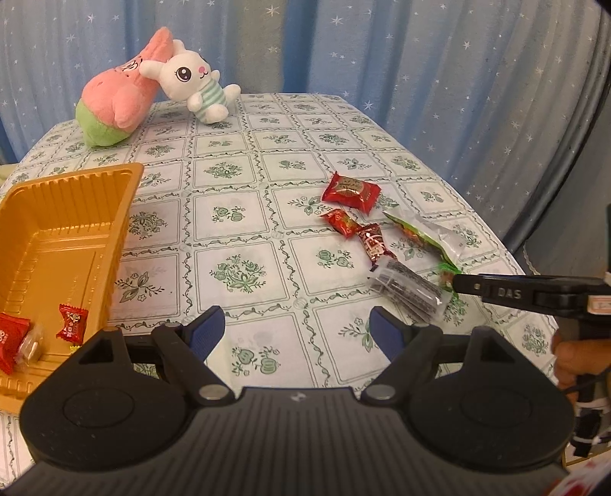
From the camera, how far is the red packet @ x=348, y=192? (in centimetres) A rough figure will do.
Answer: 35 cm
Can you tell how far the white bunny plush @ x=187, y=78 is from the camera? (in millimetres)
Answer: 407 mm
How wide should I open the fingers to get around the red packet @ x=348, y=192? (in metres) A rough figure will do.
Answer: 0.04 m
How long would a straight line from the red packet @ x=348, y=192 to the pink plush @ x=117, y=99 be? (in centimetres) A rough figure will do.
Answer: 39 cm
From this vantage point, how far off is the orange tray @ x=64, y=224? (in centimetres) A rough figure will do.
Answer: 27 cm
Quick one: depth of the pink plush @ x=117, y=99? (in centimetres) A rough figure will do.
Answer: 34 cm
